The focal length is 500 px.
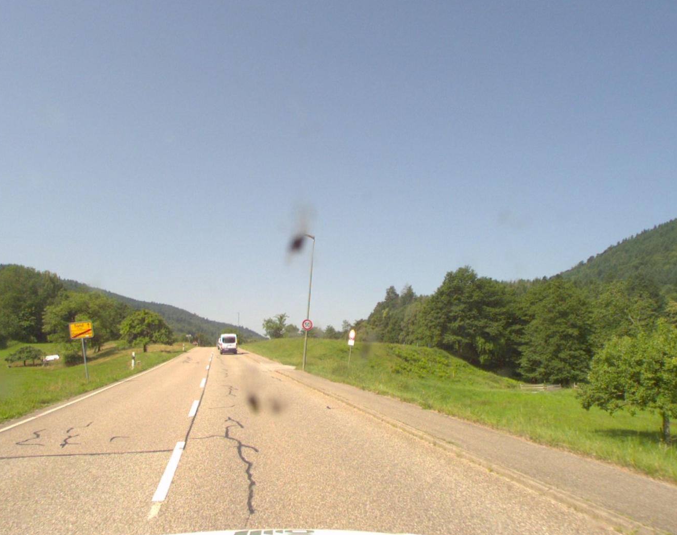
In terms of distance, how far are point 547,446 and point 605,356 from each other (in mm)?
17878

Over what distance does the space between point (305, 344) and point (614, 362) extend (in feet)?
125

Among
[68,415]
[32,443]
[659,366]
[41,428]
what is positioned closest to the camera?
[32,443]

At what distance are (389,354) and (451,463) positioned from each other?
60.1 m

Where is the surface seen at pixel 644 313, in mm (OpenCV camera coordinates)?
(32971, 5421, 60226)

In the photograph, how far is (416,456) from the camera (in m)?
6.53

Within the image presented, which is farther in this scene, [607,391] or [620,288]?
[620,288]

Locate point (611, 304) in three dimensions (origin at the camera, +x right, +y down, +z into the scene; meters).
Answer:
(30.42, 4.46, 62.00)

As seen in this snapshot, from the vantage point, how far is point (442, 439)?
7.43 metres

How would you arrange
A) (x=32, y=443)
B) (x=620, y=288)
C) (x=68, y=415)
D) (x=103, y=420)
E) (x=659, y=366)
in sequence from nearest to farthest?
(x=32, y=443)
(x=103, y=420)
(x=68, y=415)
(x=659, y=366)
(x=620, y=288)

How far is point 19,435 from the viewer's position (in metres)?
7.72

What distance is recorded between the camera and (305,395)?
14.2 metres

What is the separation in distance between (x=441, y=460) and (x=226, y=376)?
17079 millimetres

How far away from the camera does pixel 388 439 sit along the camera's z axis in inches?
303

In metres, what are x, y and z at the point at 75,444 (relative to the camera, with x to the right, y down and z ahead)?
(-4.15, 2.71, 7.09)

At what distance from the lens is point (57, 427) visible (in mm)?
8598

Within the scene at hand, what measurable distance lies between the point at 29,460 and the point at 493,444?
6.51 meters

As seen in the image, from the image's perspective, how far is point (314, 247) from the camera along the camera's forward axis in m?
29.0

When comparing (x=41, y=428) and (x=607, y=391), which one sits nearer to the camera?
(x=41, y=428)

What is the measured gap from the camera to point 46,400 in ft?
40.9

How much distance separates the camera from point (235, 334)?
57.8 m

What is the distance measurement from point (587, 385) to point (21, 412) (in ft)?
75.7

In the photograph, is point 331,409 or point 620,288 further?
point 620,288
